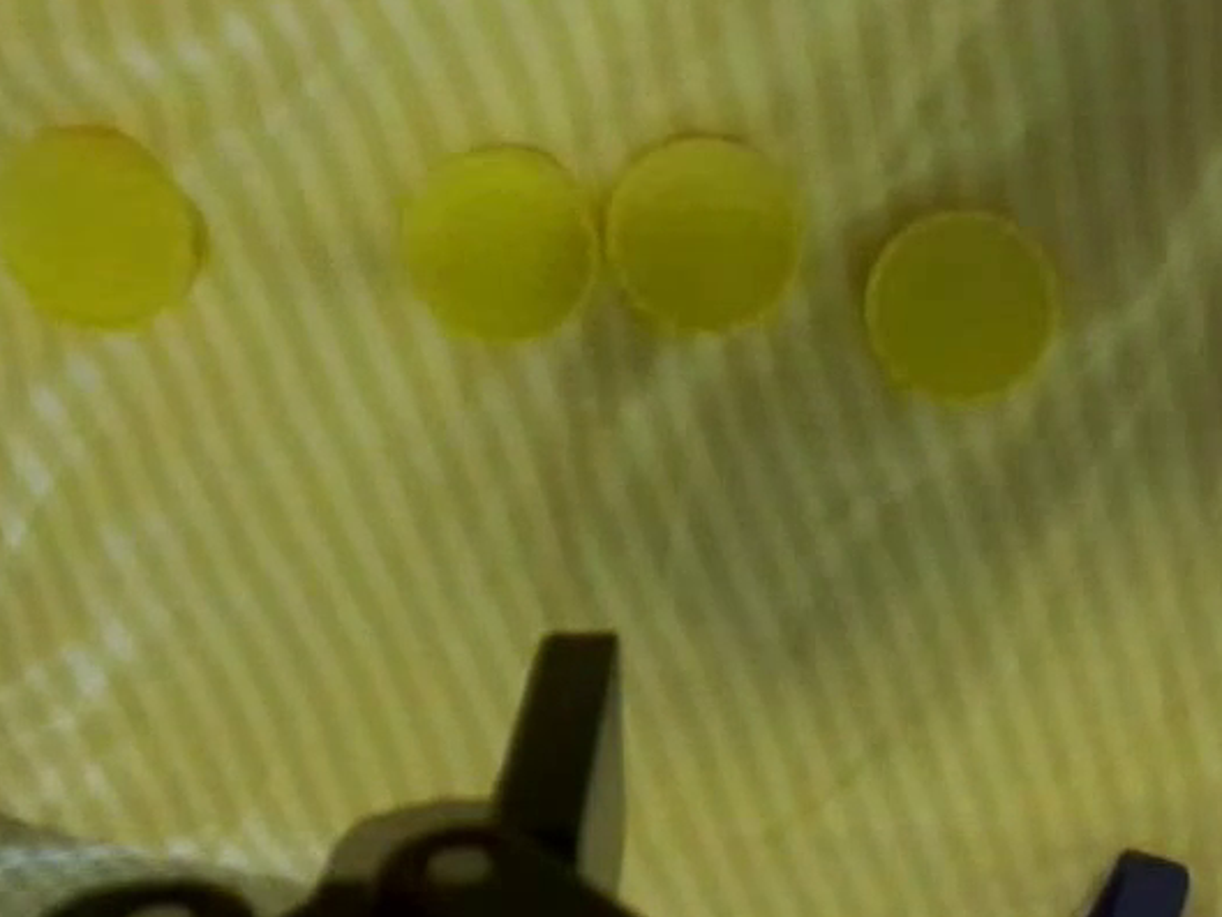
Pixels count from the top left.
the yellow disk at (959,296) breadth: 3.1 centimeters
the yellow disk at (959,296) camera depth: 27.9 centimeters
